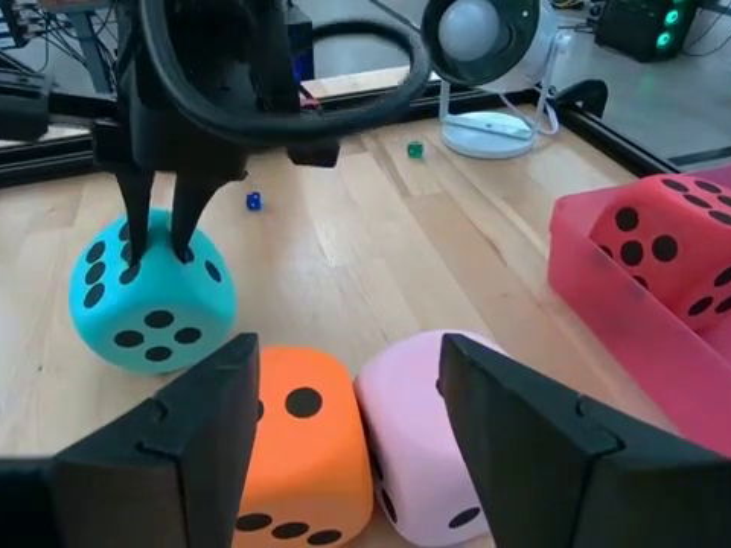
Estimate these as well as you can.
If someone at the camera is told to take the rightmost of the two, which do they pick, the orange die at x=306, y=501 or the red die at x=696, y=241?
Options: the red die | the orange die

the red die

If a vertical line is drawn on the image halfway between the orange die at x=306, y=501 and the red die at x=696, y=241, is the orange die at x=306, y=501 to its right or left?
Options: right | left

left

